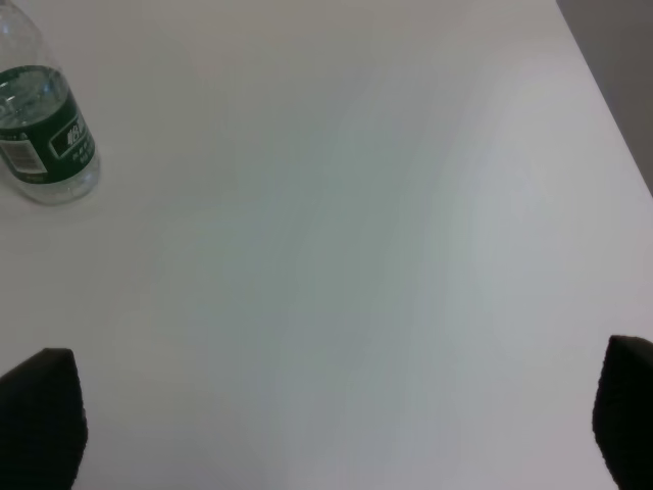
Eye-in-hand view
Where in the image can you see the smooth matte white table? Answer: 388,226
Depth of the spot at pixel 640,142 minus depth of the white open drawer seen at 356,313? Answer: I can't tell, because I don't see any white open drawer.
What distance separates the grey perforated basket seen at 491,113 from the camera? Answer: I'd need a view that shows the grey perforated basket, and this one doesn't.
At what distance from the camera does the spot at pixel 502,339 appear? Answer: 37.3 centimeters
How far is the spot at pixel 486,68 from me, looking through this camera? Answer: 52.8 centimeters
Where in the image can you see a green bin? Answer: I don't see a green bin.
